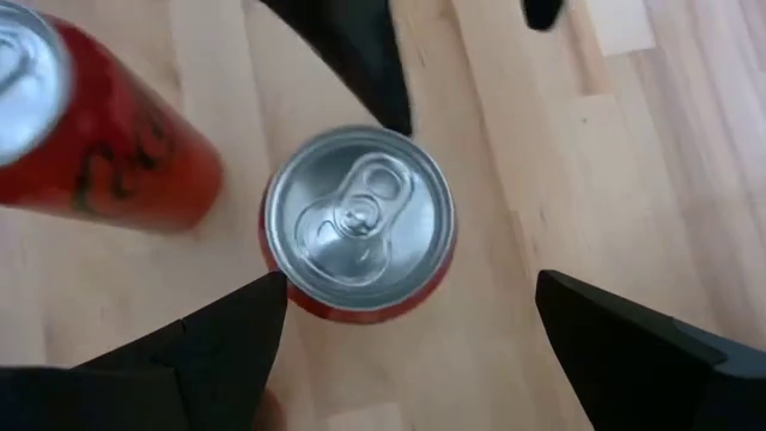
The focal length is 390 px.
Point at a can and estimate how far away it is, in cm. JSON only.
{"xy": [108, 162], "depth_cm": 12.7}
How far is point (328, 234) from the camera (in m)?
0.110
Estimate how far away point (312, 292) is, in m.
0.106
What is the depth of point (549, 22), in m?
0.154
